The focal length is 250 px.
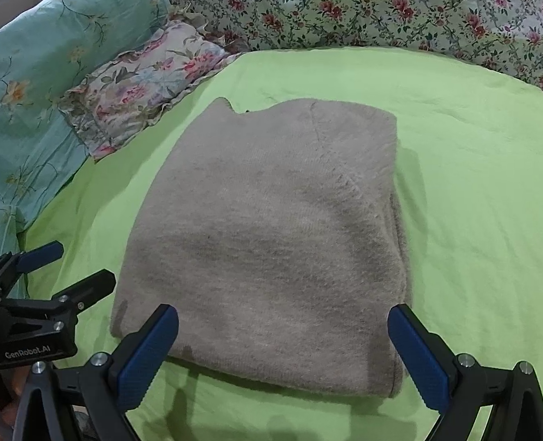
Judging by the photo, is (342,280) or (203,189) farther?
(203,189)

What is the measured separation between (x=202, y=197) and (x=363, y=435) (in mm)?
207

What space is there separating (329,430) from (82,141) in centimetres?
70.2

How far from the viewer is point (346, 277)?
142 millimetres

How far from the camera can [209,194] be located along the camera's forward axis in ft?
0.641

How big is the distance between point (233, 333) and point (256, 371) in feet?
0.091

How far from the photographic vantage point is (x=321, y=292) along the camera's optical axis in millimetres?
144

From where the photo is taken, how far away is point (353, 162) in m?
0.178

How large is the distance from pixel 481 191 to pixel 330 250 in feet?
0.621

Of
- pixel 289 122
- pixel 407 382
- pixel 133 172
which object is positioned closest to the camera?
pixel 407 382

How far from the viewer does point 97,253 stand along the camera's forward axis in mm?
285

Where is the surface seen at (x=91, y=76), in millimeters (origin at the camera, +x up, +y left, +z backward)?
(352, 432, -420)

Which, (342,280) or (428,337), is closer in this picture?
(428,337)

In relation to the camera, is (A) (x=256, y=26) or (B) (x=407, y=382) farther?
(A) (x=256, y=26)

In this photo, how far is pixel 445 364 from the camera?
0.058 metres

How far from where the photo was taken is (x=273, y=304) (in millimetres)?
151

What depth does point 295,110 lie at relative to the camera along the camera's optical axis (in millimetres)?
254

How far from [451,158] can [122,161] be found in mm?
544

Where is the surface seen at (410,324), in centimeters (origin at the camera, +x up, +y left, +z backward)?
(-4.2, -5.7, -8.6)

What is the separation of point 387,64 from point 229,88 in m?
0.300

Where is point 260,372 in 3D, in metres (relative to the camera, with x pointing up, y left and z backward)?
(-0.087, 0.007, -0.128)

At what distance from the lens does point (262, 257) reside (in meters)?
0.162

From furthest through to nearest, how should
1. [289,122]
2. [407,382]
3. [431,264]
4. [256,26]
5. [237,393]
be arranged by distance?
[256,26]
[289,122]
[431,264]
[237,393]
[407,382]
